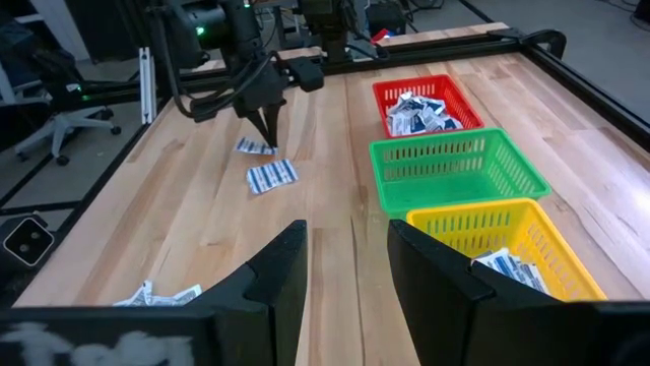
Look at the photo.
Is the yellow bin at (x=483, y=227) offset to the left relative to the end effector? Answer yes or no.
No
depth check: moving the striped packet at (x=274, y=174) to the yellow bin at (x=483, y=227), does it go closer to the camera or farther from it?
Closer
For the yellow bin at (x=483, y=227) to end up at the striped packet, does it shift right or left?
Left
